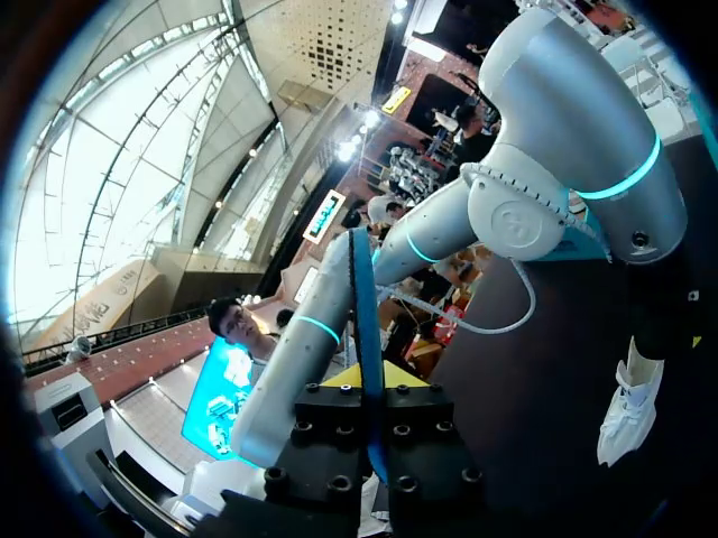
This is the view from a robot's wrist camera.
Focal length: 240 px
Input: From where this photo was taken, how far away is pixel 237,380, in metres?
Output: It's 1.23 m away.
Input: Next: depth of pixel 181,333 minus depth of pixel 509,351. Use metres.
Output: 2.37 m farther.
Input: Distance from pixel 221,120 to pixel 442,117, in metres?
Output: ~4.87 m
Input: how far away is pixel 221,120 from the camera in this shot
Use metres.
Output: About 3.44 m.
